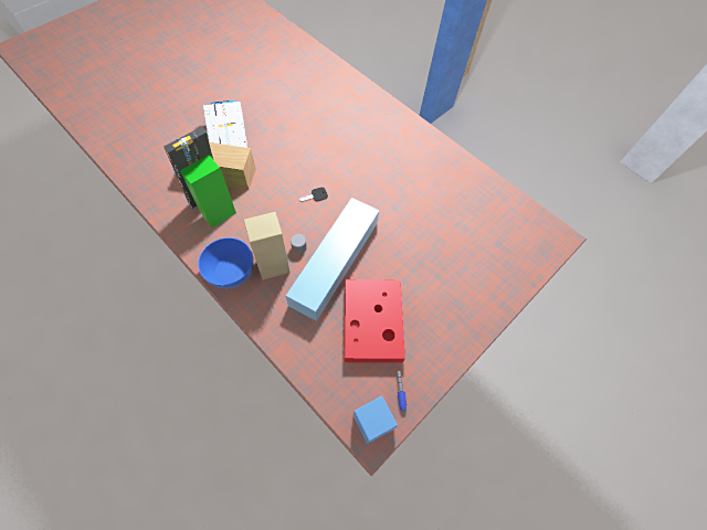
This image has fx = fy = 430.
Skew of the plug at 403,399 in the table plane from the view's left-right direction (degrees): 85°
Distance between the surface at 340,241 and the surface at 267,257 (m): 0.119 metres
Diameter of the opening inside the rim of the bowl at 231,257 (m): 0.080 metres
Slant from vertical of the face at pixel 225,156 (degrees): 90°
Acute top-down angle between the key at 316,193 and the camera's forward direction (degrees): 64°
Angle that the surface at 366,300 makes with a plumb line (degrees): 90°
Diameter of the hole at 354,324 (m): 0.015 metres
